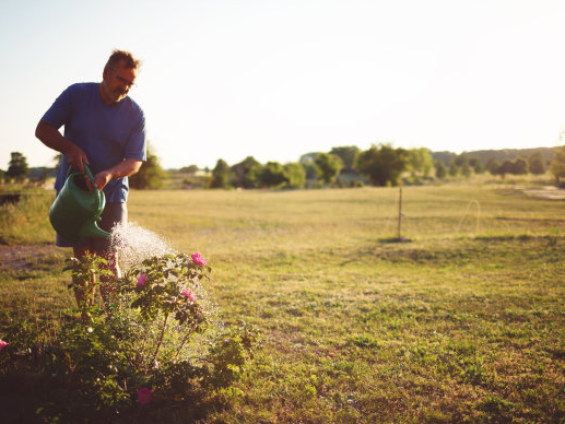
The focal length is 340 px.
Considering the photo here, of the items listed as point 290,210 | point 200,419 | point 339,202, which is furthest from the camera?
point 339,202

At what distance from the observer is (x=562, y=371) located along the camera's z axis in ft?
10.6

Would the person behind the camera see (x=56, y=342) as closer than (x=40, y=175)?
Yes

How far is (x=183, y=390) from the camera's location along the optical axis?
2713 millimetres

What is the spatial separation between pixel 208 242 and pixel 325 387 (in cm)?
927

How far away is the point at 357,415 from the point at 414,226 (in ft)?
46.7

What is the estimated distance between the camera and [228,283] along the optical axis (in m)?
6.60

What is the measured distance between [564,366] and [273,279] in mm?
4892

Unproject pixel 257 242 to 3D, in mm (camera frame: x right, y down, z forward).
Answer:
(-899, 1107, 12334)

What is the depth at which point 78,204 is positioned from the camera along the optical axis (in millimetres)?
2764

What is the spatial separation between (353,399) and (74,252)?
2993 mm

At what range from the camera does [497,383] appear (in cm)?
307

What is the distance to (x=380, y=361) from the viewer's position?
357 centimetres

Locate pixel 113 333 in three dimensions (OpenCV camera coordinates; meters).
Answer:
(-1.32, 0.95, 2.69)

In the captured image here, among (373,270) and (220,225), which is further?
(220,225)

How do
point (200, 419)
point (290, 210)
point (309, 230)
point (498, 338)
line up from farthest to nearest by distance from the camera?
point (290, 210) → point (309, 230) → point (498, 338) → point (200, 419)

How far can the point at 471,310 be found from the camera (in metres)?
5.04

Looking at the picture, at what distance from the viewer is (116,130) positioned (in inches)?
128

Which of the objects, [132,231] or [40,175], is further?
[40,175]

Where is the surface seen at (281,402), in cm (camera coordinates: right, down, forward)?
(0, 162, 286)

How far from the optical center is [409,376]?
321cm

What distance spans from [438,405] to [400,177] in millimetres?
69534

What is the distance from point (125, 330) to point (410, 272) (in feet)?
21.2
